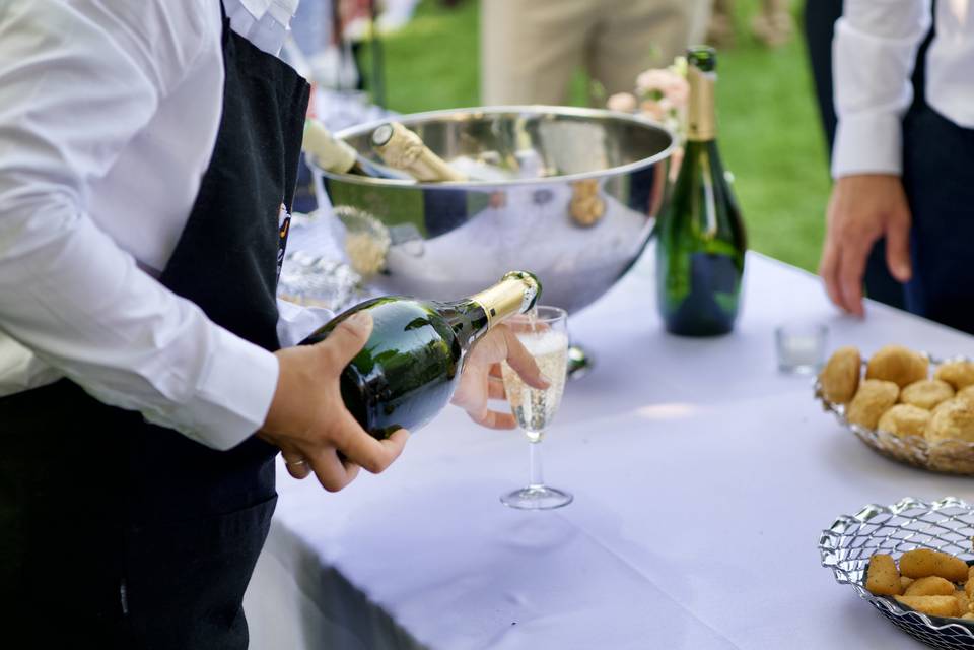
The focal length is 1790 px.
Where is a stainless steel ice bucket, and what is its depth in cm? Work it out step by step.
Pixel: (516, 203)
Edges: (337, 209), (666, 185)
Span in the image = sqrt((666 - 337)^2 + (209 - 185)^2) = 330 px
True span: about 33.7 cm
Depth = focal length * true span / span in the image = 1790 * 33.7 / 330 = 182.8 cm
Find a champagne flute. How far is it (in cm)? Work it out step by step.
Pixel: (539, 401)
Edges: (533, 509), (543, 306)
Span in the image = sqrt((543 - 533)^2 + (509 - 306)^2) = 203 px
True span: about 18.2 cm
Depth = focal length * true span / span in the image = 1790 * 18.2 / 203 = 160.5 cm
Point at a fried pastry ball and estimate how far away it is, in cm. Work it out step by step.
Pixel: (932, 604)
Edges: (893, 596), (960, 609)
Span in the image = sqrt((960 - 893)^2 + (609 - 596)^2) = 68 px
True span: about 5.2 cm
Depth = focal length * true span / span in the image = 1790 * 5.2 / 68 = 136.9 cm
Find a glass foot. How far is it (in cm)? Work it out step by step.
Pixel: (537, 498)
Edges: (500, 499), (573, 497)
Span in the image = sqrt((573 - 500)^2 + (499 - 497)^2) = 73 px
True span: about 6.7 cm
Depth = focal length * true span / span in the image = 1790 * 6.7 / 73 = 164.3 cm
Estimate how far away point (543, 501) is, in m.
1.632
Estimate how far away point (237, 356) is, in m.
1.267
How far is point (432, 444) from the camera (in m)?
1.774
